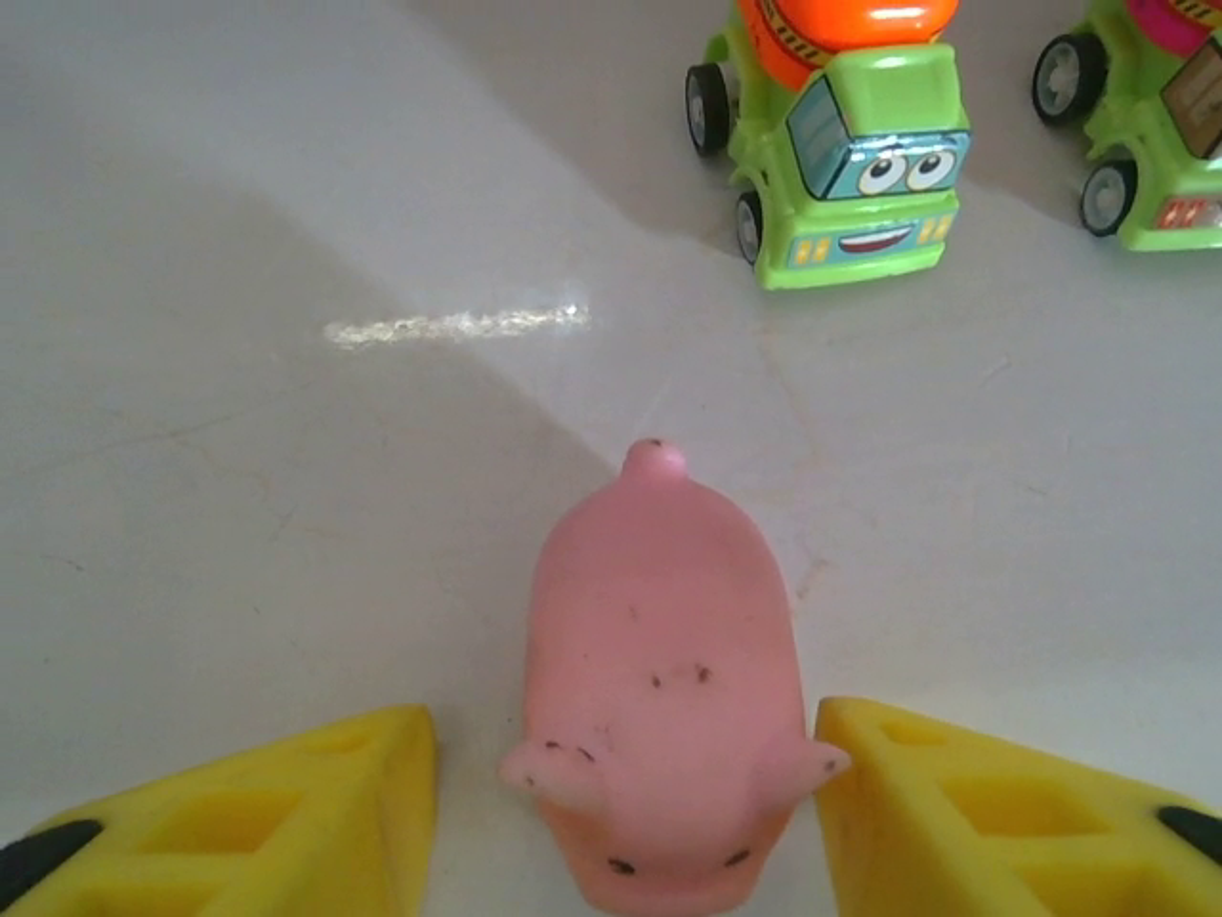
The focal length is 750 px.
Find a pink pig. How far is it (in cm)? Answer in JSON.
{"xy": [669, 759], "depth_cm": 7.1}
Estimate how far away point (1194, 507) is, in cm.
10.6
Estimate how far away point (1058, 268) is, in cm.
11.8
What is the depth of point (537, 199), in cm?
12.1
